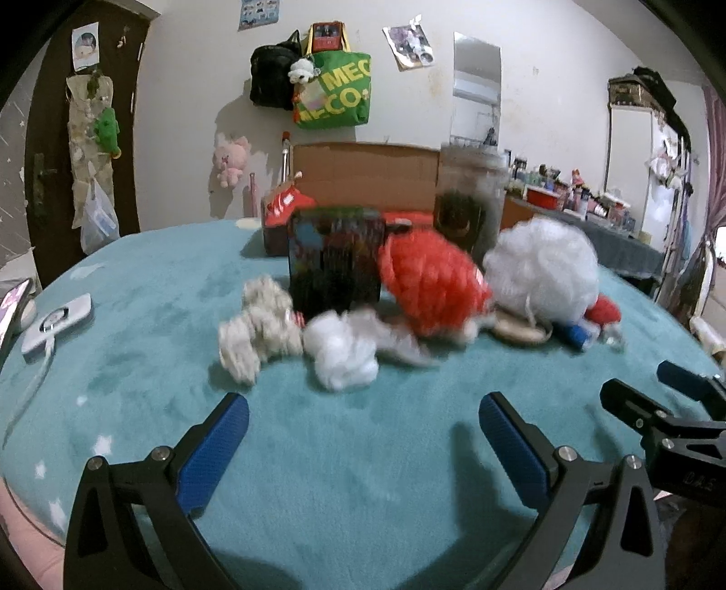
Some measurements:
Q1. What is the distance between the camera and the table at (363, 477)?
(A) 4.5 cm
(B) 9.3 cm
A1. (B) 9.3 cm

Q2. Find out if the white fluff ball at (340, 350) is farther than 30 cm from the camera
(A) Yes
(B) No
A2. (B) No

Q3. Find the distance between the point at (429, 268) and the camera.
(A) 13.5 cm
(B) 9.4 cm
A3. (A) 13.5 cm

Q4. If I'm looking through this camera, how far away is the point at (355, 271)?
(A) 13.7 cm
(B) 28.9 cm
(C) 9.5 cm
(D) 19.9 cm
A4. (D) 19.9 cm

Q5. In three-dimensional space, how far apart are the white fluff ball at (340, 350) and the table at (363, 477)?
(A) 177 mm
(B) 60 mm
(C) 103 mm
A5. (B) 60 mm

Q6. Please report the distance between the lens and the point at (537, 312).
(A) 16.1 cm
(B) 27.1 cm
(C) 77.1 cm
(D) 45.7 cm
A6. (A) 16.1 cm

